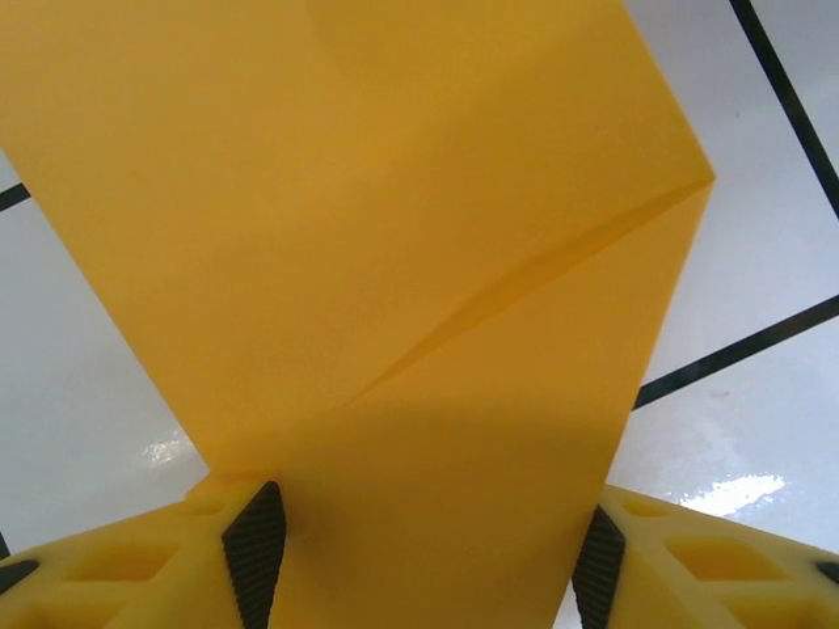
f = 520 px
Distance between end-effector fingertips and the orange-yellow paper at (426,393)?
2.6 centimetres
